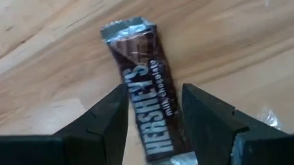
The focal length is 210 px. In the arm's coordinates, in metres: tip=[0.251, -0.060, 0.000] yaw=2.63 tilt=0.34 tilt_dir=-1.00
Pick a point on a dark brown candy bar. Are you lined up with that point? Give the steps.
Dark brown candy bar: at (147, 95)
Spot straight below the gripper: (162, 87)
Error right in the picture ≈ -0.008 m
Error up in the picture ≈ -0.006 m
Picture right, in the arm's axes = (cos(yaw), sin(yaw)) = (cos(2.63), sin(2.63)) = (-0.872, 0.490)
Picture up, in the arm's axes = (-sin(yaw), cos(yaw)) = (-0.490, -0.872)
Move = error right * picture right + error up * picture up = -0.008 * (-0.872, 0.490) + (-0.006) * (-0.490, -0.872) = (0.010, 0.001) m
Target = tip + move = (0.251, -0.060) + (0.010, 0.001) = (0.261, -0.059) m
Length of the move = sqrt(0.010^2 + 0.001^2) = 0.010 m
Lined up (within 0.02 m)? 0.010 < 0.02, so yes
